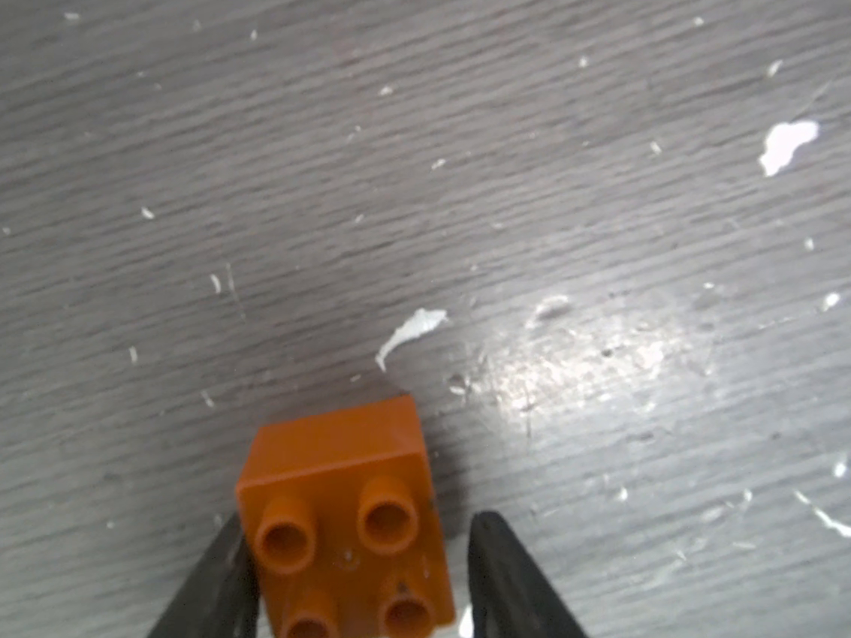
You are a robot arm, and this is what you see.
Does the ray from the fingers go within 1 centimeter of the orange brick at (336,441)? Yes or no? No.
Quick one: depth of the orange brick at (336,441), in centimetres? 8.4 centimeters.
